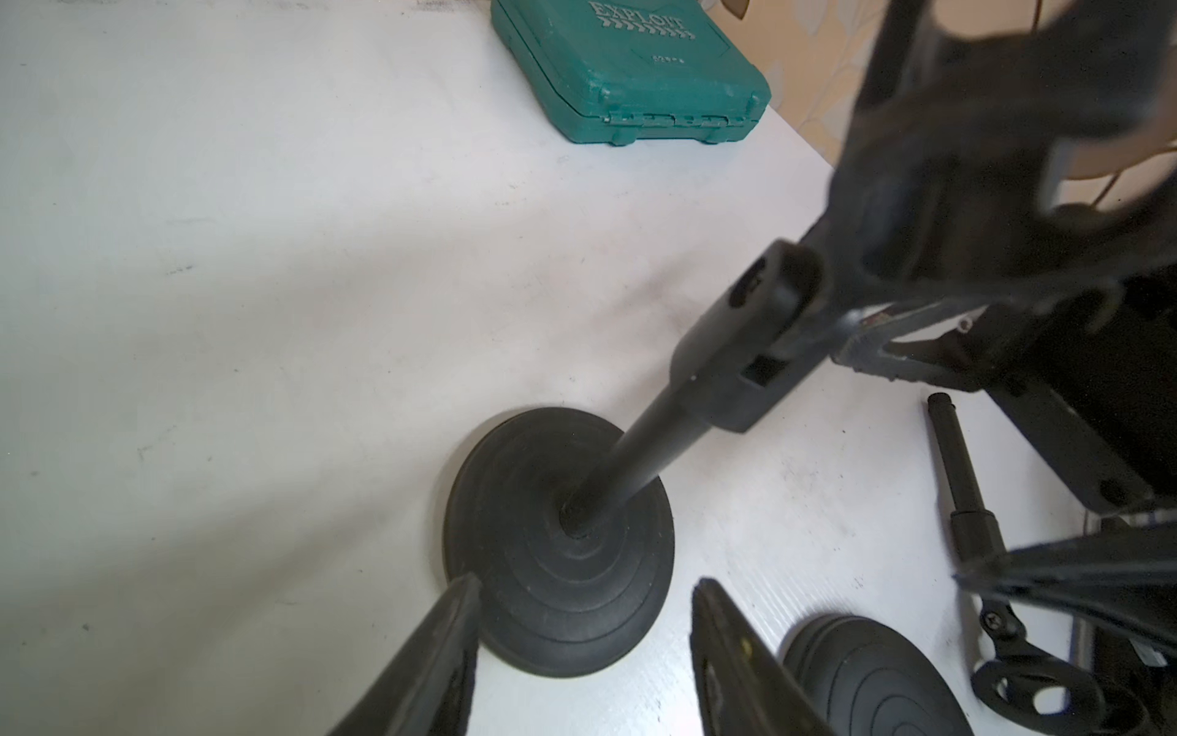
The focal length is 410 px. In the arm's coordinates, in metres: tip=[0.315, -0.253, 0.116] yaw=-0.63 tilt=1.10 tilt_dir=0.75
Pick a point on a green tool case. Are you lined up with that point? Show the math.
Green tool case: at (635, 70)
Spot straight below the gripper: (511, 629)
Gap right in the picture ~ 0.054 m
Gap up in the picture ~ 0.369 m
Picture right, in the arm's axes = (cos(yaw), sin(yaw)) = (cos(-0.63), sin(-0.63)) = (0.808, -0.589)
Picture up, in the arm's axes = (-sin(yaw), cos(yaw)) = (0.589, 0.808)
Move = gap right * picture right + gap up * picture up = 0.054 * (0.808, -0.589) + 0.369 * (0.589, 0.808) = (0.261, 0.266) m
New position = tip + move = (0.315, -0.253) + (0.261, 0.266) = (0.576, 0.013) m
Distance to move = sqrt(0.261**2 + 0.266**2) = 0.373 m
Lined up (within 0.02 m)? 0.373 >= 0.02, so no
